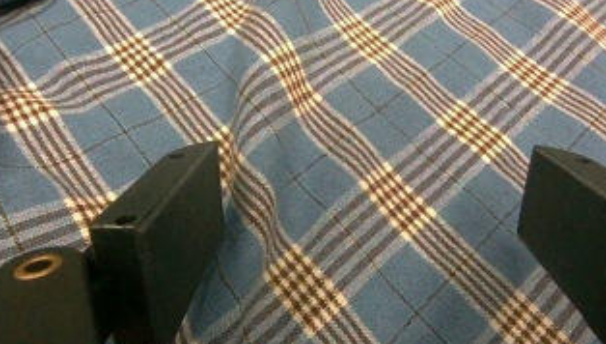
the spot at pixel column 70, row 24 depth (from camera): 13.7 cm
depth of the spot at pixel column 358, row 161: 11.7 cm
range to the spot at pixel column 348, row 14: 14.2 cm
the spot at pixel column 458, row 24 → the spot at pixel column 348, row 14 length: 3.9 cm
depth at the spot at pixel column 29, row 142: 11.8 cm
